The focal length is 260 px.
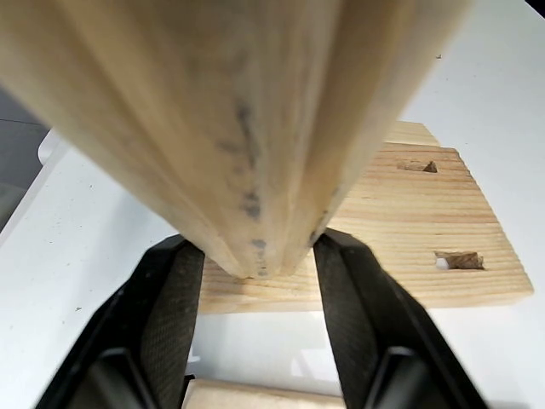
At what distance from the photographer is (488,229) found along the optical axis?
0.521 feet

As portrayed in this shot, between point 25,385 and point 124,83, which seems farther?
point 25,385

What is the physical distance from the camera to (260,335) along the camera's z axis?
0.14 metres

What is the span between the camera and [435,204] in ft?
0.55

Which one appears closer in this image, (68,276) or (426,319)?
(426,319)

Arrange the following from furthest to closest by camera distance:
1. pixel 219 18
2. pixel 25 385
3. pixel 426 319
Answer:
1. pixel 25 385
2. pixel 426 319
3. pixel 219 18

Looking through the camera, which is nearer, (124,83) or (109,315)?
(124,83)

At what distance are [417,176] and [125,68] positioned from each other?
0.614 feet

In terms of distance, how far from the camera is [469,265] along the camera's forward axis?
146 mm

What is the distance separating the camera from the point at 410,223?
0.16 m

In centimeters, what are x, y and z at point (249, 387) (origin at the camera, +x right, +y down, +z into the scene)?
(-0.9, 8.1, 12.5)

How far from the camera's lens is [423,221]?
158 millimetres

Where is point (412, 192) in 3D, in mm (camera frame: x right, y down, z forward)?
(95, -18, 170)

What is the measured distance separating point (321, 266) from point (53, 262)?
0.555 ft

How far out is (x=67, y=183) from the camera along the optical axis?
7.59 inches

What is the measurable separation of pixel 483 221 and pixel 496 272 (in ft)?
0.11

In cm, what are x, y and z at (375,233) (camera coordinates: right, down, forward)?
(6.3, 0.8, 15.1)

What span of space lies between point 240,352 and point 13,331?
0.411 ft

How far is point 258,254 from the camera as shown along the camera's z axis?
0.274 ft

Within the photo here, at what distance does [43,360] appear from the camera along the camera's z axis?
13.2 centimetres

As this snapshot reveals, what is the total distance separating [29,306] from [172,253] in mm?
138

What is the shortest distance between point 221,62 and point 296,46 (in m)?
0.01

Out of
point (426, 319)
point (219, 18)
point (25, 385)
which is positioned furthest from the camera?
point (25, 385)
